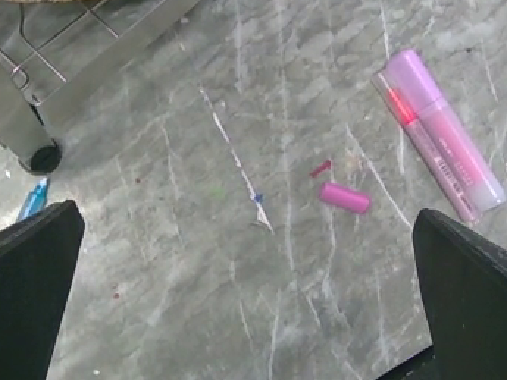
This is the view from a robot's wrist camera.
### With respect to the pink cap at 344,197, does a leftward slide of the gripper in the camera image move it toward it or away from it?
away from it

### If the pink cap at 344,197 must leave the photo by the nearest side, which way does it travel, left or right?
right

